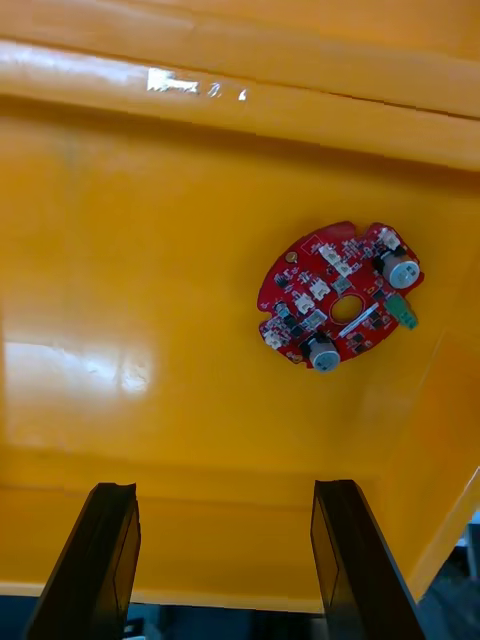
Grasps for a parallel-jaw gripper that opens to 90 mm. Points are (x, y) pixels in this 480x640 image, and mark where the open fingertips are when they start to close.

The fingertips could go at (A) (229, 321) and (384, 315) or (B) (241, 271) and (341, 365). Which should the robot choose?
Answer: B

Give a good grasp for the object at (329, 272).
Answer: [[245, 275], [362, 356]]

